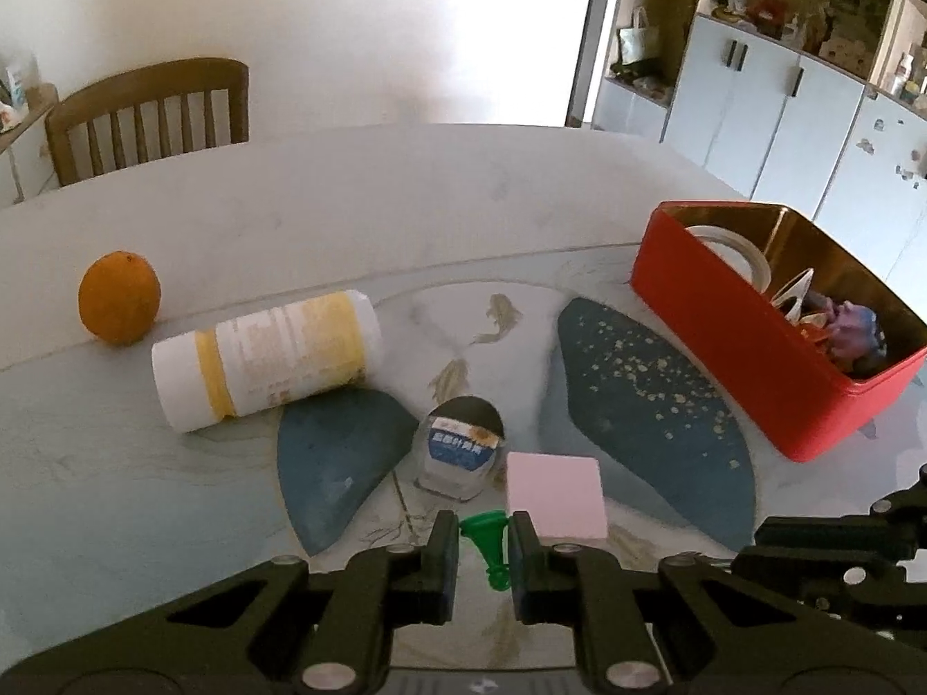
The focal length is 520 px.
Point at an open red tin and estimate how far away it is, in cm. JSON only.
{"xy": [764, 346], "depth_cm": 25.7}
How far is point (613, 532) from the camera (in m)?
0.22
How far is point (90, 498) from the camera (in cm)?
18.8
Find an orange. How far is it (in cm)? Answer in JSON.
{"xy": [118, 296], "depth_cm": 23.1}
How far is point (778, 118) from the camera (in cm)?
171.0
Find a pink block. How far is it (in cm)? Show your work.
Pixel: (556, 497)
Opposite edges: (506, 494), (604, 501)
Apparent span = √((604 − 506)² + (501 − 494)²) = 98 px
Real span ≈ 4.3 cm
Distance from the camera = focal length × real span / apparent span = 520 × 4.3 / 98 = 22.8 cm
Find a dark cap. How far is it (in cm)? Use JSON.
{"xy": [463, 447], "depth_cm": 21.9}
